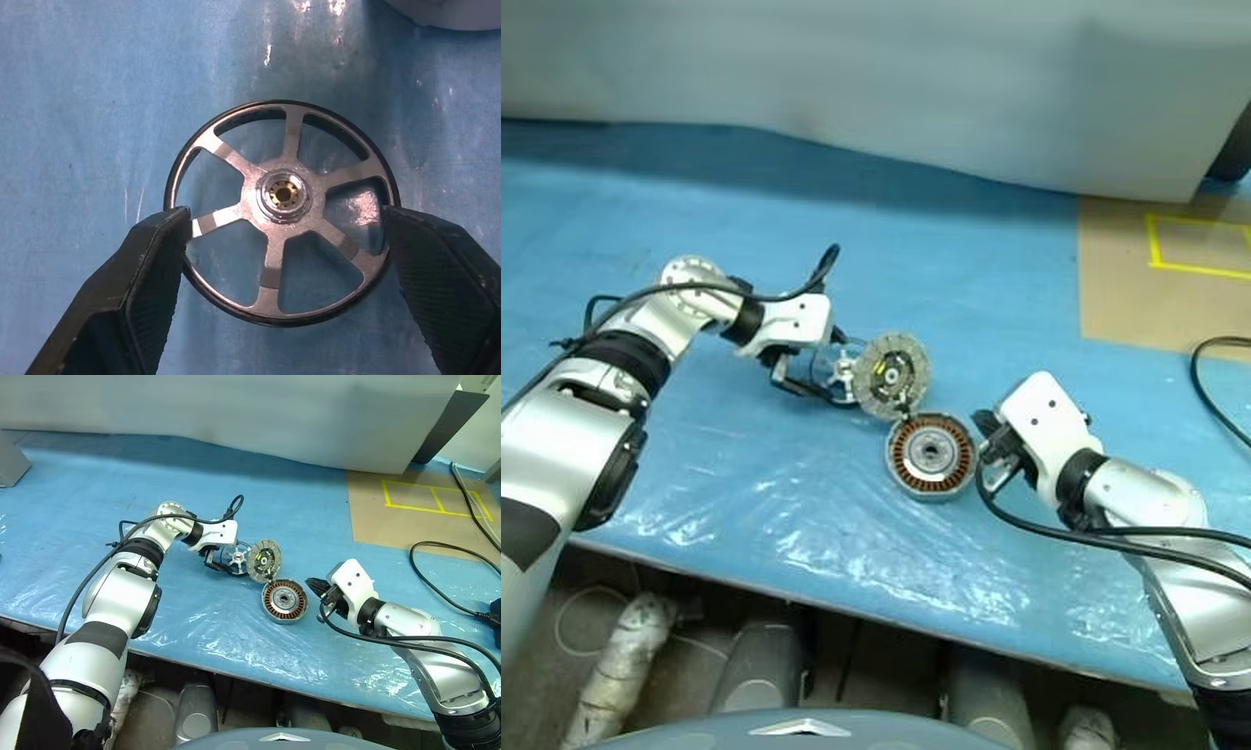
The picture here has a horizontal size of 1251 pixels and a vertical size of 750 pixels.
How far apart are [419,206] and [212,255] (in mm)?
87

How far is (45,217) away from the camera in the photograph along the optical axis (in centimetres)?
16.5

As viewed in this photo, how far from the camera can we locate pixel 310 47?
14.4 cm

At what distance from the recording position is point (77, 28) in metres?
0.182

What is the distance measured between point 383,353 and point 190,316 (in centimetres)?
7.9

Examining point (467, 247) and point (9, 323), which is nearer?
point (467, 247)

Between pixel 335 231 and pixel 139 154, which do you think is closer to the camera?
pixel 335 231

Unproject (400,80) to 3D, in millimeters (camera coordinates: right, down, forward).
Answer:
(64, -47, 132)

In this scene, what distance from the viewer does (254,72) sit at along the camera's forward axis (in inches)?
5.84

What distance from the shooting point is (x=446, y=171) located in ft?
0.400

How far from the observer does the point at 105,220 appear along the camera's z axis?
155mm

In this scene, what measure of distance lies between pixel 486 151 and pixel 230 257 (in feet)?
0.364

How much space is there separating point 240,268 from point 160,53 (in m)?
0.121

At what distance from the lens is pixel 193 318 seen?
136 mm

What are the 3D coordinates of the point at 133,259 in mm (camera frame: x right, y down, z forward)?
(-27, 16, 69)

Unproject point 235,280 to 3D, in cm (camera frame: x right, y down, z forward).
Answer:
(-0.7, 3.9, 13.1)

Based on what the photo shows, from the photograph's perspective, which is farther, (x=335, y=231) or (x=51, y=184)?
(x=51, y=184)

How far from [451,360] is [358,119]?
0.093 meters

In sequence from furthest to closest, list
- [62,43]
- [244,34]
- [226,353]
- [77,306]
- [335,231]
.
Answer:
[62,43], [244,34], [226,353], [335,231], [77,306]

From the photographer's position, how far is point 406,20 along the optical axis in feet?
0.445

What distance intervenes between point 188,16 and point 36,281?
0.163 meters

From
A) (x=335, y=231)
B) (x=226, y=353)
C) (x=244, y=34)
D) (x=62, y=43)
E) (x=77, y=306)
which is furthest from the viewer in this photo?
(x=62, y=43)

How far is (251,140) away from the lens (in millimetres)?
136
